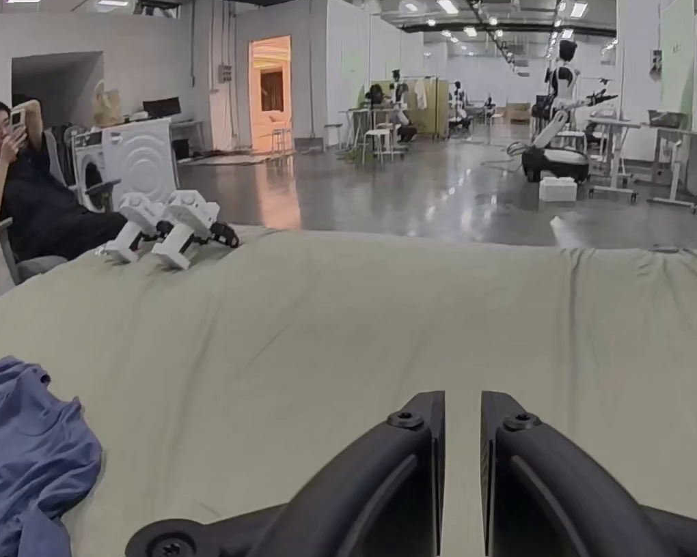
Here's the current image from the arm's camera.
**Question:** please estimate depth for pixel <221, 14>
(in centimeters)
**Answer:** 652.6 centimeters or so.

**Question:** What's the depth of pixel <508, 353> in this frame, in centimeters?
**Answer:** Depth: 50.0 centimeters.

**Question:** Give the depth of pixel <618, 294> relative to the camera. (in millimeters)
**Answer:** Close to 586 millimeters.

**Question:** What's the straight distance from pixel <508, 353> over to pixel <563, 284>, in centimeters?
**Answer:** Roughly 25.4 centimeters in a straight line.

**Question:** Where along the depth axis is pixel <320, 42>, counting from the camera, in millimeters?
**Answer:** It's roughly 6355 millimeters from the lens.

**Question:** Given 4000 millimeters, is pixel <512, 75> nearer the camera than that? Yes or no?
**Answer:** No

